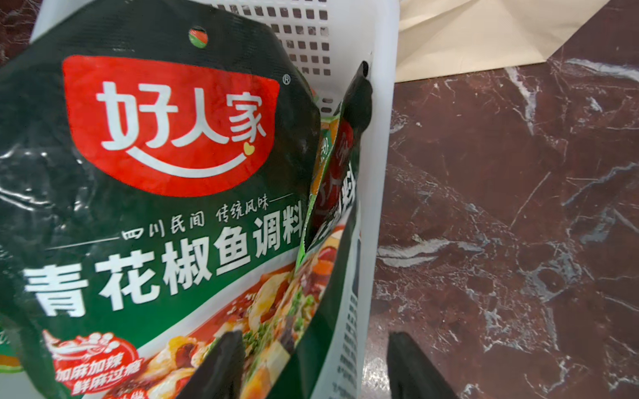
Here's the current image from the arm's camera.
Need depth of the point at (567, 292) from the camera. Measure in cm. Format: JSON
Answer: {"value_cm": 24.2}
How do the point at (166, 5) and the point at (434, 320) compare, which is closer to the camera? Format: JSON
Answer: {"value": "point at (166, 5)"}
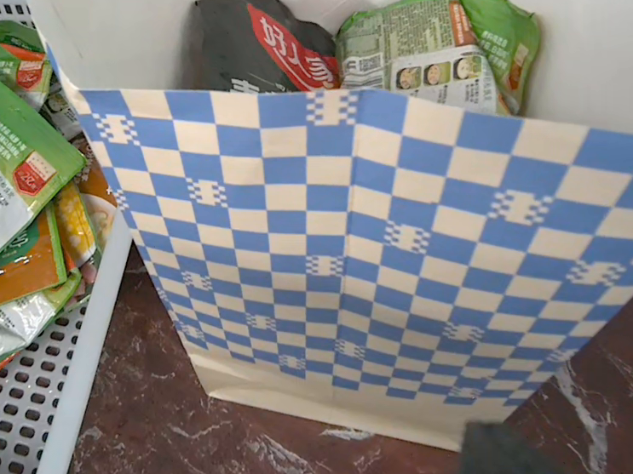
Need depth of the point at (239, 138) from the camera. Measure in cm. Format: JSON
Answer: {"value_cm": 15.3}
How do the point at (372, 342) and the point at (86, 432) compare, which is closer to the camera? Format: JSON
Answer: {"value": "point at (372, 342)"}
